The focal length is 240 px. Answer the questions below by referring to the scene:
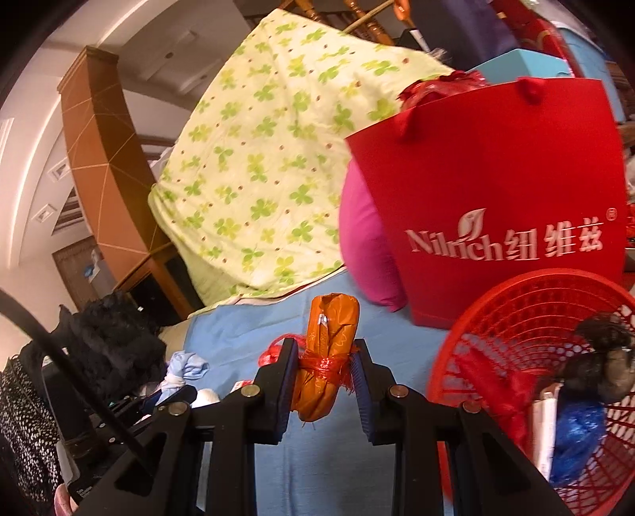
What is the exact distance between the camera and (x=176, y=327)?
3.277 ft

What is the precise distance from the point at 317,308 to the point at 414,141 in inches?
7.17

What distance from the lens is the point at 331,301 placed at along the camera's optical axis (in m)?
0.13

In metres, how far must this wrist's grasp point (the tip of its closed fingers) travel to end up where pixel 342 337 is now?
0.02

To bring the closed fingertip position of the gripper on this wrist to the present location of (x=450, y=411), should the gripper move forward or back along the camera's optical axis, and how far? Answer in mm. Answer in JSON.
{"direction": "back", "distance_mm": 62}

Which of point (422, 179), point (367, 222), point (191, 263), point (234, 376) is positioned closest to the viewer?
point (422, 179)

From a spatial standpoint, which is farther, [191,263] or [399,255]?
[191,263]

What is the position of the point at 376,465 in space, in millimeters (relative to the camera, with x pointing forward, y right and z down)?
(224, 67, 223)

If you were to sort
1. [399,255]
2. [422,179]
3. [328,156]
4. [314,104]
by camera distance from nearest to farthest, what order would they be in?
1. [422,179]
2. [399,255]
3. [314,104]
4. [328,156]

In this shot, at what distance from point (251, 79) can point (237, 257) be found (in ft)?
2.98

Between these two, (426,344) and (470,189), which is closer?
(470,189)

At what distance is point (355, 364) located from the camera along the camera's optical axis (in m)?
0.11

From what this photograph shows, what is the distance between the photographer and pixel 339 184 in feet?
2.88

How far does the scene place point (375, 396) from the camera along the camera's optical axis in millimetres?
76

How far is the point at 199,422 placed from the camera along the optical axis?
6.3cm

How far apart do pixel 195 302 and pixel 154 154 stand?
3.61 metres

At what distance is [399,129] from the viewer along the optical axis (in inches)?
7.45

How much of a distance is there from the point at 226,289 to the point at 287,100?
0.99 metres

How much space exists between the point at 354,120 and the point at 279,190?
0.52 m

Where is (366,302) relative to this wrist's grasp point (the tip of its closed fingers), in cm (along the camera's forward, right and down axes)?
(44.1, 10.7, 1.7)

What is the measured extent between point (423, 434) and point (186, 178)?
1356mm

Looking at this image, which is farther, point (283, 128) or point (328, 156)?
point (283, 128)

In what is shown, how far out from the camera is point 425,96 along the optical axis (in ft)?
0.96

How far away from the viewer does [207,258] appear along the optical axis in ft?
3.39

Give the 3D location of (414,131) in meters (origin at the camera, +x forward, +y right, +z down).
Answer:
(0.181, 0.086, -0.135)

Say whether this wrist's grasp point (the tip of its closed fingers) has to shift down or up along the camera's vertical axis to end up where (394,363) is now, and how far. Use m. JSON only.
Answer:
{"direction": "down", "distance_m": 0.098}

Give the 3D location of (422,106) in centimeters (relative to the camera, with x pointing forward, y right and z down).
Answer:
(15.6, 8.7, -14.8)
